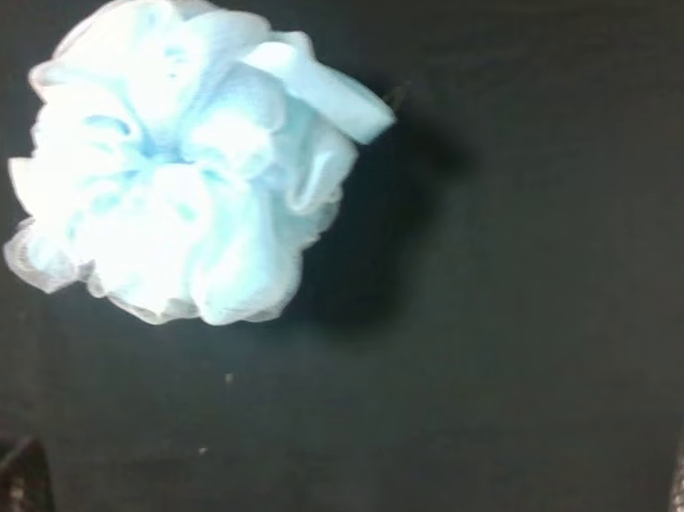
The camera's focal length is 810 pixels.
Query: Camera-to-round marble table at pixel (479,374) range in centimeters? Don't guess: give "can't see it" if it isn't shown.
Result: can't see it
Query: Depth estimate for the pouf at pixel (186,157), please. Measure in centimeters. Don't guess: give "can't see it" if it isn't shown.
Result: 32.1 centimeters
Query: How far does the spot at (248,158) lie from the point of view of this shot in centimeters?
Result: 32.0 centimeters
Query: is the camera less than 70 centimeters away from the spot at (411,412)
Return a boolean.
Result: true
